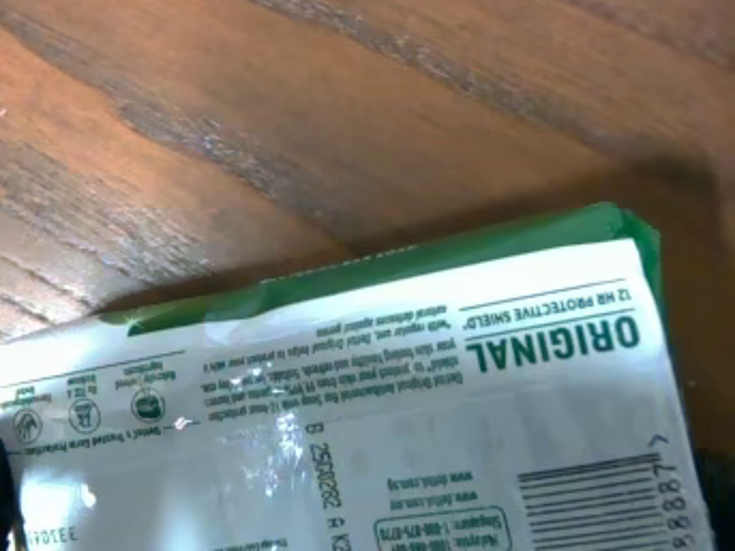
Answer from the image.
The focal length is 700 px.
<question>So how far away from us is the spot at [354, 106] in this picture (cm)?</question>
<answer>10.5 cm</answer>
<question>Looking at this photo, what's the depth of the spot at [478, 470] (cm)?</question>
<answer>8.1 cm</answer>
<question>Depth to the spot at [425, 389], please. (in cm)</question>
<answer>8.1 cm</answer>
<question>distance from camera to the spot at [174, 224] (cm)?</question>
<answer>10.8 cm</answer>
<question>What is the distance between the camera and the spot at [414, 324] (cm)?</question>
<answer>8.1 cm</answer>
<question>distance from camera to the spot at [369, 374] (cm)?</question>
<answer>8.2 cm</answer>
